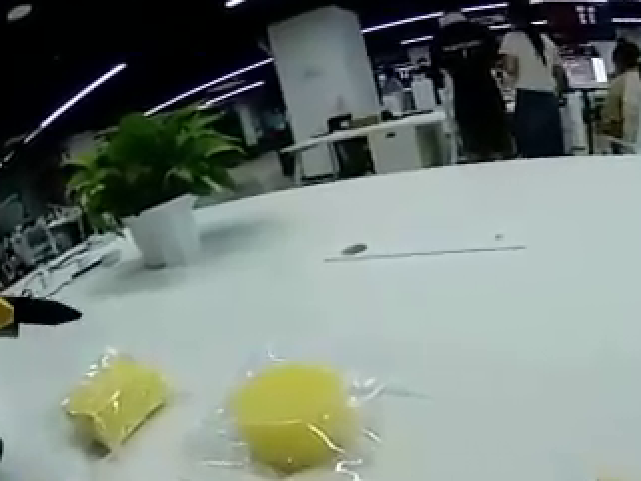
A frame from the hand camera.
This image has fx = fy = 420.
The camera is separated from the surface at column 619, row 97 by 1933 mm.
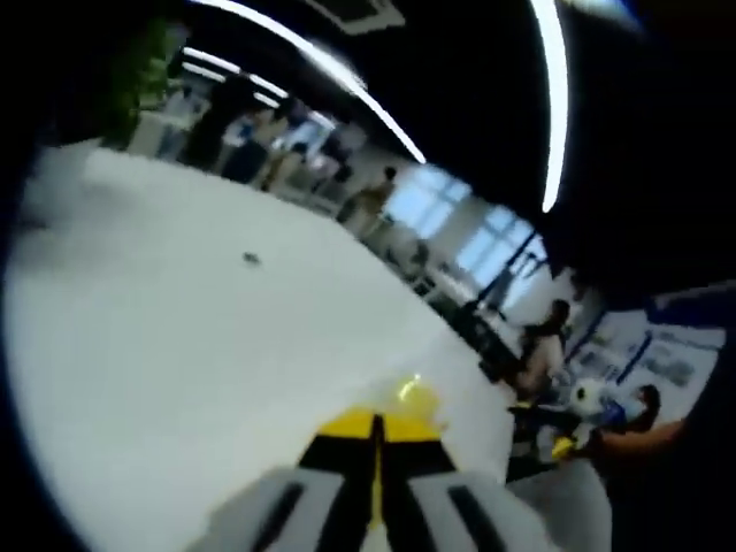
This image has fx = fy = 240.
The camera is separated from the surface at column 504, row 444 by 399 mm.
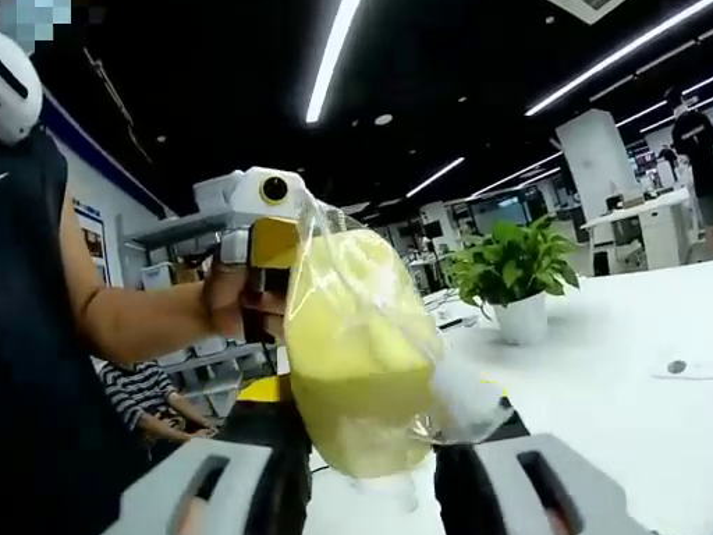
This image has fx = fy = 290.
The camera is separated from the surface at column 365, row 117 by 3168 mm.
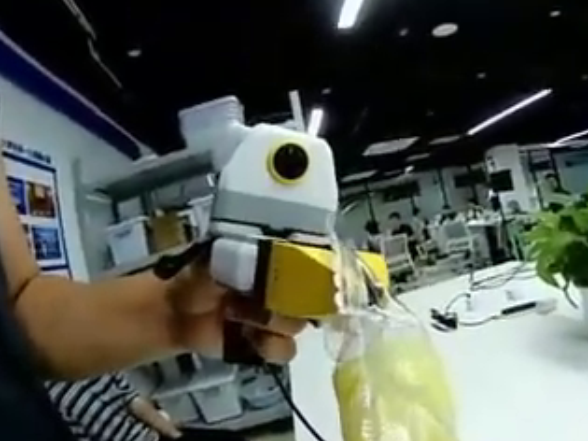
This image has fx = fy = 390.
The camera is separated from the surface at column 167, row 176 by 2570 mm.
